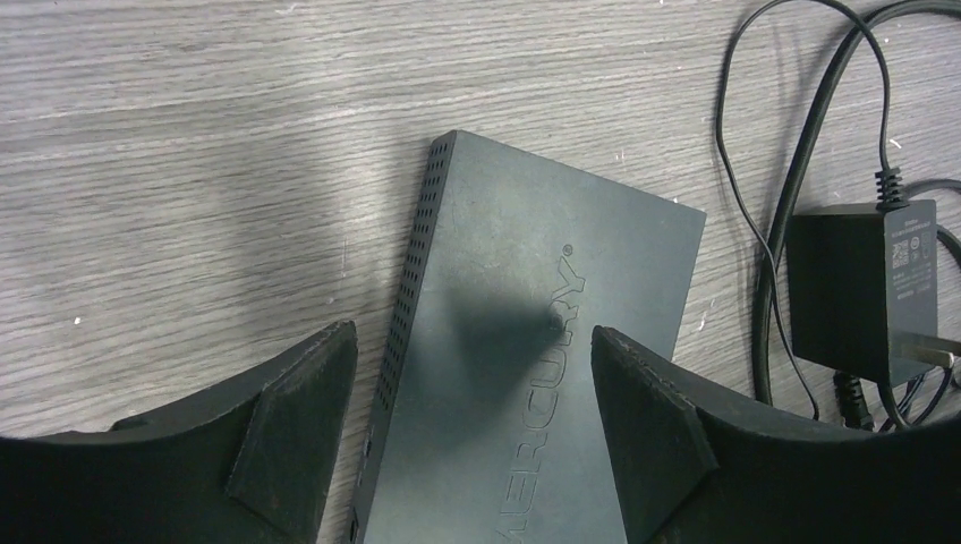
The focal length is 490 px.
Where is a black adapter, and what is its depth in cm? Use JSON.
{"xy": [862, 257], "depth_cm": 19.4}
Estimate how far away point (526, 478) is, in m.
0.161
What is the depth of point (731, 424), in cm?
7.1
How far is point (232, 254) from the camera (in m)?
0.146
